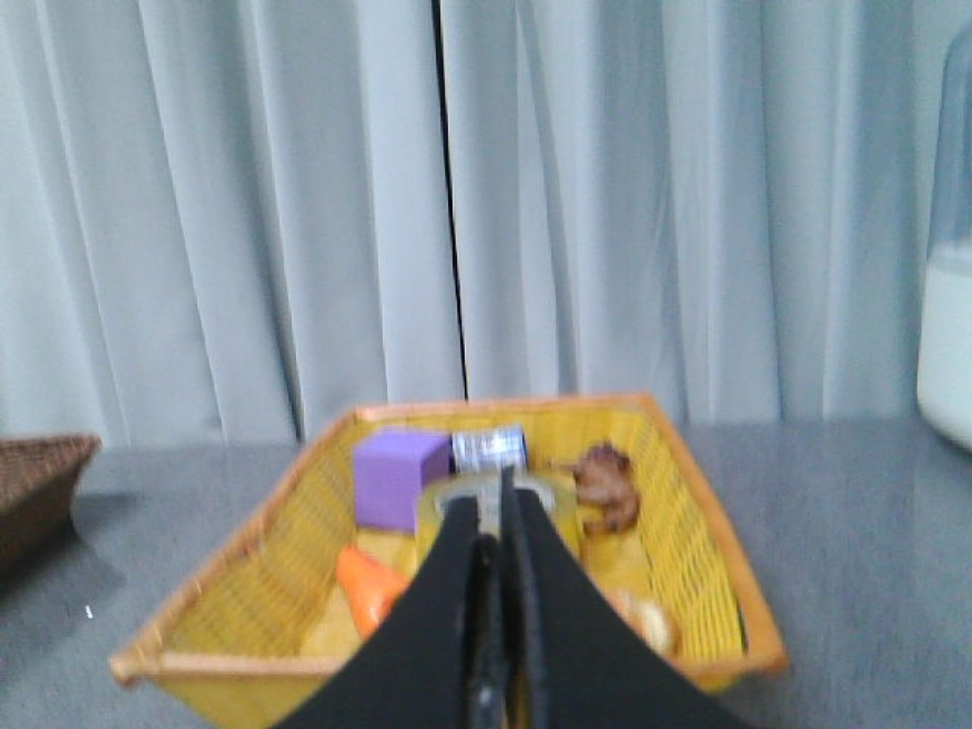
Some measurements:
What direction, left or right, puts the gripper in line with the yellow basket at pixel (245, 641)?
left
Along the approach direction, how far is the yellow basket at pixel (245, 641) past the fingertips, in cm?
22.5
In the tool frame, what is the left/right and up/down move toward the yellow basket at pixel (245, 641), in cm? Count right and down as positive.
(-13.1, 22.0)
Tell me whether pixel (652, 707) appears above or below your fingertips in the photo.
below
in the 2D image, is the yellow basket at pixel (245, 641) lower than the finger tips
yes
